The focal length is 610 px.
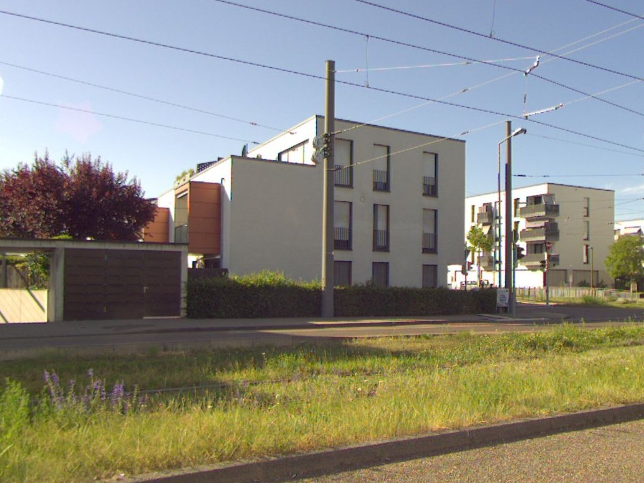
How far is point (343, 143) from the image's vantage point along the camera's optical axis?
99.8 feet

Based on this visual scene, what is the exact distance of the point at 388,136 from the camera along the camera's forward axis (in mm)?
31512

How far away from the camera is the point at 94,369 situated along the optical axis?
30.0 feet

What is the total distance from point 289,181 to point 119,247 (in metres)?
9.58

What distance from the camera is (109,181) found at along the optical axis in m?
28.6

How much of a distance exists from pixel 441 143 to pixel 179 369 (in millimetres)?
26562

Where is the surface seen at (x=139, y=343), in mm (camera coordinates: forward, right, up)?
(12506, -3692, -1997)

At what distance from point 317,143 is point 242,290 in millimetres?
9277

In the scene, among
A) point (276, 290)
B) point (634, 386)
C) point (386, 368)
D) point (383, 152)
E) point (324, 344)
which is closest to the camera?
point (634, 386)

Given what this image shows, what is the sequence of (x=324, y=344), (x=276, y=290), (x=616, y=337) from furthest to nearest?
(x=276, y=290) > (x=616, y=337) > (x=324, y=344)

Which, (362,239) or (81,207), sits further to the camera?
(362,239)

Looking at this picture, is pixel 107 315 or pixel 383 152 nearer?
pixel 107 315

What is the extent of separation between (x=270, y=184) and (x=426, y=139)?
9548 mm

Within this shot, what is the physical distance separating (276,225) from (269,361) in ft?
60.1

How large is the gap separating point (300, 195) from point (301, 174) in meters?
0.97

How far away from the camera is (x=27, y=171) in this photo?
27.0 metres

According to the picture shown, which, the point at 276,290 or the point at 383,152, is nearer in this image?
the point at 276,290

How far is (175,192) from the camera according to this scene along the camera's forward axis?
29921mm

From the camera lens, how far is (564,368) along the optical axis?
8604 millimetres

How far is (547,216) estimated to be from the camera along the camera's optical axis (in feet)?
243

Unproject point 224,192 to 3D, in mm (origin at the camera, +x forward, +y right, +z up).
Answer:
(27410, -4332, 2048)

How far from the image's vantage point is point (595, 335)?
45.7ft

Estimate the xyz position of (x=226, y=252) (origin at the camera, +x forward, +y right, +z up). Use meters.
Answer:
(26.88, -4.14, -0.49)
